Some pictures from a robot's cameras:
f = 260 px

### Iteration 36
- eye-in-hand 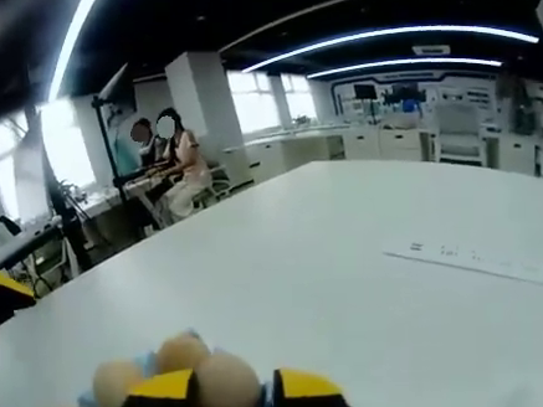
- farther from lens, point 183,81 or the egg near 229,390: point 183,81
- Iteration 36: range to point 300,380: 81 mm
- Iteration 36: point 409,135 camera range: 2065 mm

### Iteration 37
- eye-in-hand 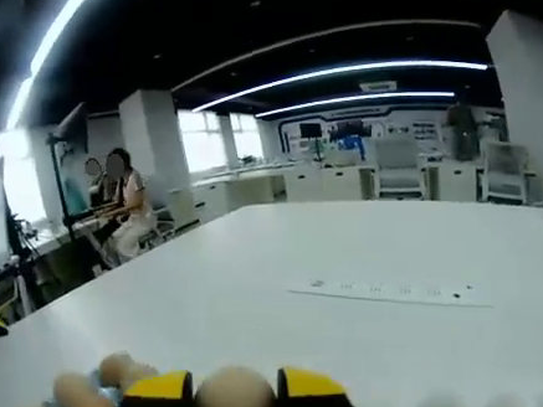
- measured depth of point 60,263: 1523 mm

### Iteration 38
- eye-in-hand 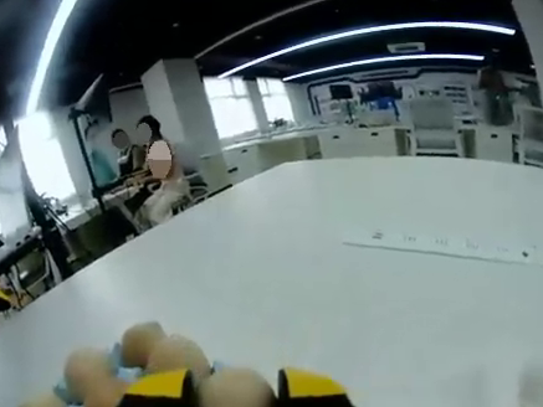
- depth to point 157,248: 432 mm
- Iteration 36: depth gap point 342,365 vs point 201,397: 57 mm

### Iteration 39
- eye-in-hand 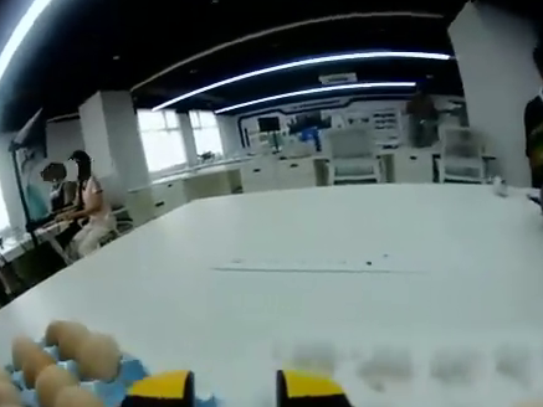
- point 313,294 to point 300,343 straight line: 81 mm
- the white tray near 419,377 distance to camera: 141 mm
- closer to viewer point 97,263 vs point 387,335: point 387,335
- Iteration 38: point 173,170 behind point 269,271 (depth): 1682 mm

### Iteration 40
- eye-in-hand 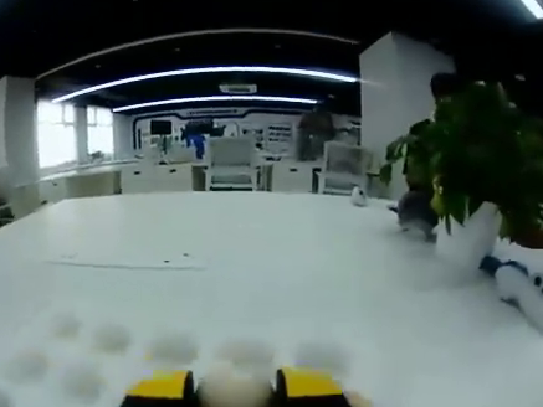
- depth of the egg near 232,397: 79 mm
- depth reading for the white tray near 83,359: 149 mm
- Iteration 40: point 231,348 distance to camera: 195 mm
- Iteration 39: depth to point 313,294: 283 mm

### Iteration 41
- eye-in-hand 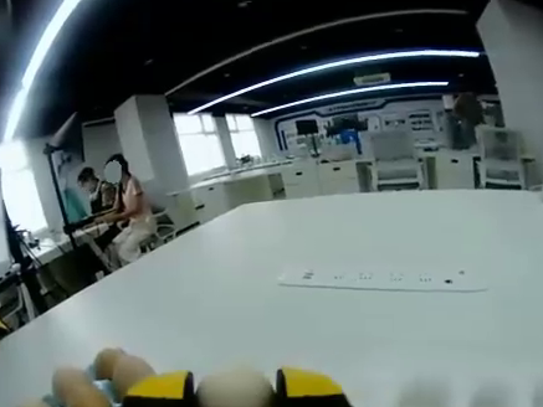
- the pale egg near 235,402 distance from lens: 77 mm
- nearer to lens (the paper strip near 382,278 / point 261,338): point 261,338
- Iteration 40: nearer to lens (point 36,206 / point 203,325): point 203,325
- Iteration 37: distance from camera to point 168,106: 4127 mm
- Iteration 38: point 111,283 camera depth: 333 mm
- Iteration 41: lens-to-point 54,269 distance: 1467 mm
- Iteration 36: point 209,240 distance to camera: 434 mm
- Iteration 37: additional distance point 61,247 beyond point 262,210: 572 mm
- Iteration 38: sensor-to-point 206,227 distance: 485 mm
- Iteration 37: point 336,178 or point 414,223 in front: point 414,223
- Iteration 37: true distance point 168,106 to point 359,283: 4622 mm
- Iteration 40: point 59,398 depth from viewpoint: 100 mm
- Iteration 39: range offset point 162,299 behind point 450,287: 72 mm
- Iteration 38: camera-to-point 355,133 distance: 2325 mm
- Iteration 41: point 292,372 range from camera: 93 mm
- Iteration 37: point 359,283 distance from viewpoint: 343 mm
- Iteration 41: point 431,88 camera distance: 5480 mm
